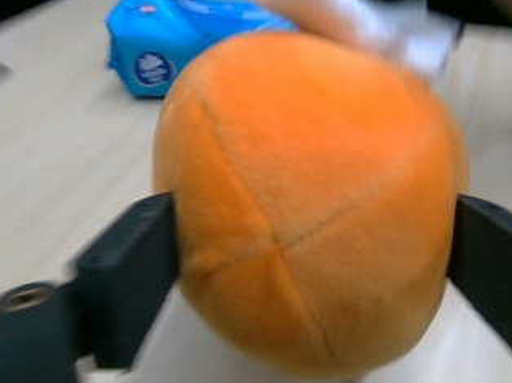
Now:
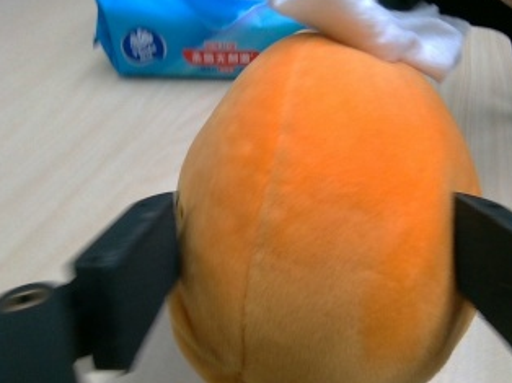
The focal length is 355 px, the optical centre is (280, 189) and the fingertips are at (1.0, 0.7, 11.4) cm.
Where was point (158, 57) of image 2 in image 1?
[168, 79]
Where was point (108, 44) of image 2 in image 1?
[121, 68]
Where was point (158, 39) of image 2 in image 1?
[167, 63]
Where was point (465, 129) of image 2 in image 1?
[483, 143]
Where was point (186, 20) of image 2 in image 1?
[192, 42]
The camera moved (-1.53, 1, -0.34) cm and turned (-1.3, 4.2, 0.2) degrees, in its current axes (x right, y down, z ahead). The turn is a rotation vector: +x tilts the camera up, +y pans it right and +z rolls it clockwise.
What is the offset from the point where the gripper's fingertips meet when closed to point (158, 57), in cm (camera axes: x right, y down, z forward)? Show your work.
Same point in image 1: (168, 79)
Lens distortion: small
With the camera's turn undone = (168, 79) rotated by (1.3, -4.2, -0.2) degrees = (137, 67)
Shift in x = 137 − 158 = -21 px
Pixels from centre = 137 − 280 = -143 px
Depth = (focal length × move right − pixels from centre × move ahead) / shift = (355 × (-1.53) − (-143) × (-0.34)) / (-21) = (-543.15 − 48.62) / (-21) = -591.77 / (-21) = 28.2 cm
Right of the camera = (x − centre x) × depth / focal length = (158 − 280) × 28.2 / 355 = -9.7 cm
Down from the camera = (y − centre y) × depth / focal length = (57 − 189) × 28.2 / 355 = -10.5 cm
Offset = (right, down, depth) − fingertips = (-9.7, -10.5, 28.2) − (1.0, 0.7, 11.4) = (-10.7, -11.2, 16.8) cm
Is that point where the fingertips would close? no
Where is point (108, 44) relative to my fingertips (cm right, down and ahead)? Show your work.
Same point in image 1: (121, 68)
Lens distortion: small
With the camera's turn undone = (121, 68) rotated by (1.3, -4.2, -0.2) degrees = (87, 55)
Shift in x = 87 − 108 = -21 px
Pixels from centre = 87 − 280 = -193 px
Depth = (focal length × move right − pixels from centre × move ahead) / shift = (355 × (-1.53) − (-193) × (-0.34)) / (-21) = (-543.15 − 65.62) / (-21) = -608.77 / (-21) = 29.0 cm
Right of the camera ≈ -14.2 cm
Down from the camera ≈ -11.9 cm
Offset = (right, down, depth) − fingertips = (-14.2, -11.9, 29.0) − (1.0, 0.7, 11.4) = (-15.2, -12.6, 17.6) cm
Is that point where the fingertips would close? no
